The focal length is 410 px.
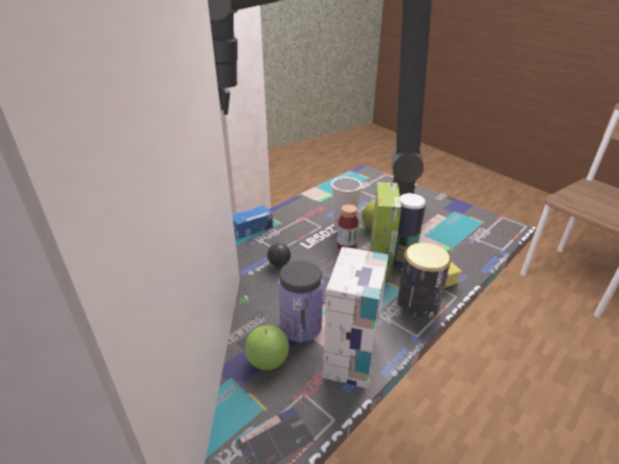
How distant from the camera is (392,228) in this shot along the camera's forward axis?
2.364ft

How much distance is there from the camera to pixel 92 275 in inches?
9.29

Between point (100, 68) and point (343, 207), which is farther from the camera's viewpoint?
point (343, 207)

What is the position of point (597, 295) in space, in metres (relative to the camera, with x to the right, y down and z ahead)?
(1.460, 0.321, 2.087)

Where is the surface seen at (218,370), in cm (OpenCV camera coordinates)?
(-12.9, 19.6, 58.2)

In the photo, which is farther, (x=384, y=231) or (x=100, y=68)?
(x=384, y=231)

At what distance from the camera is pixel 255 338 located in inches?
23.26

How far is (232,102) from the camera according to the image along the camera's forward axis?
2.170 metres

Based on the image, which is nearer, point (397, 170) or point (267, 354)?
point (267, 354)

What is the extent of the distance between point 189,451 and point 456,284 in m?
0.542

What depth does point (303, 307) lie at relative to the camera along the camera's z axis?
611mm

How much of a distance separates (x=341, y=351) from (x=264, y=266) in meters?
0.309

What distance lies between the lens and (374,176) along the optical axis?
1.166m

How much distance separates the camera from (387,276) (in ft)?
2.560

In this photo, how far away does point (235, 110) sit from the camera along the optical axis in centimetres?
220.3

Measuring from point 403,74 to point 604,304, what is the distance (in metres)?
1.733

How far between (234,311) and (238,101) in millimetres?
1716
